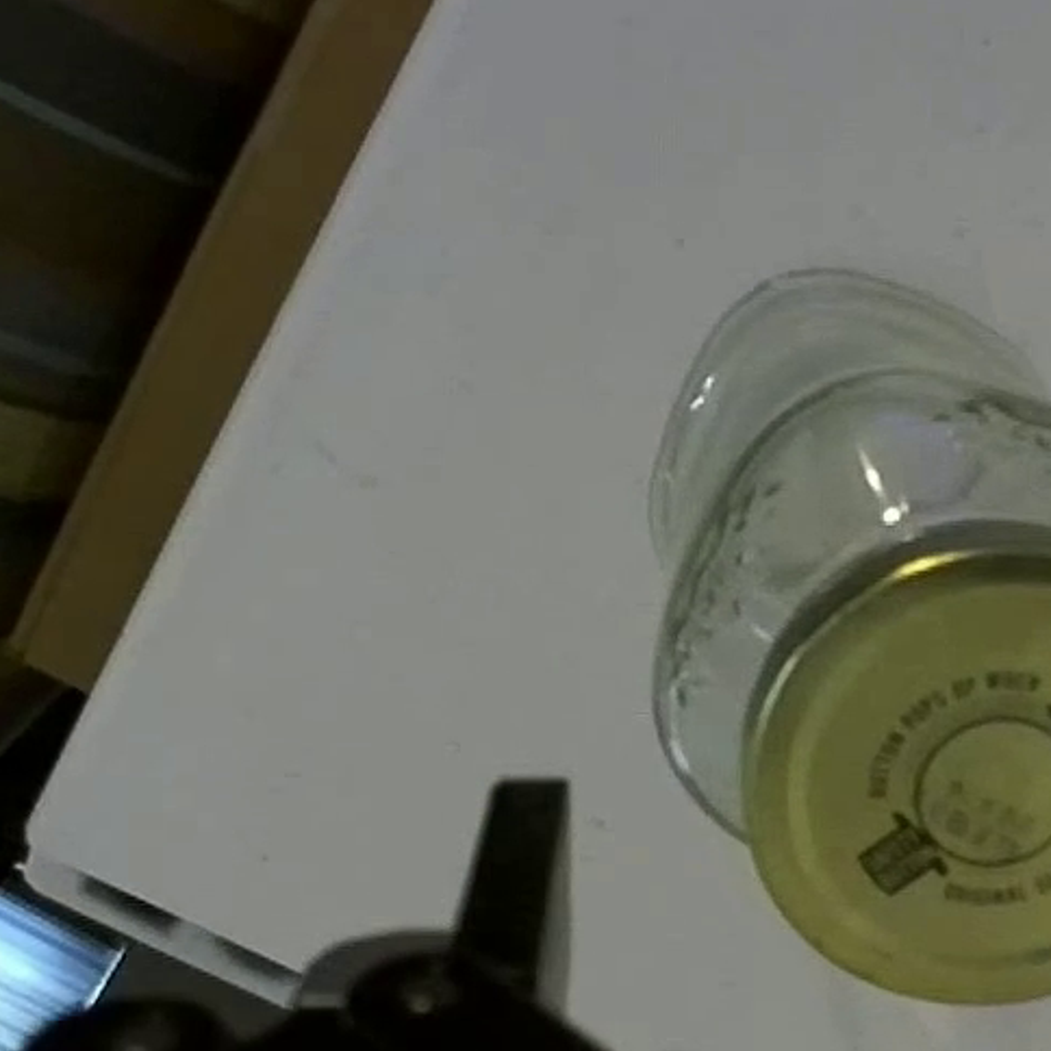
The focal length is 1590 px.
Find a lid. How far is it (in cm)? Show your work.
Pixel: (1004, 713)
Edges: (974, 542), (1021, 998)
Size in the image = √((1021 − 974)² + (998 − 542)²) = 458 px
True size ≈ 6.1 cm
Distance = focal length × true size / size in the image = 1590 × 6.1 / 458 = 21.2 cm
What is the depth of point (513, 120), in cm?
33.8
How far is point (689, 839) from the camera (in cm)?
40.4
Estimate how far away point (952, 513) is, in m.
0.209
